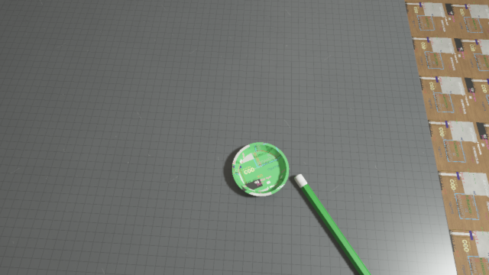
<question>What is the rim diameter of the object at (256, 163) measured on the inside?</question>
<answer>5.7 cm</answer>
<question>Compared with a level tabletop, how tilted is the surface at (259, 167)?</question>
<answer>0 deg</answer>
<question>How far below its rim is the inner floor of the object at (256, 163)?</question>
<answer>0.8 cm</answer>
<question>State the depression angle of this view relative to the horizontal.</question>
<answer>65 deg</answer>
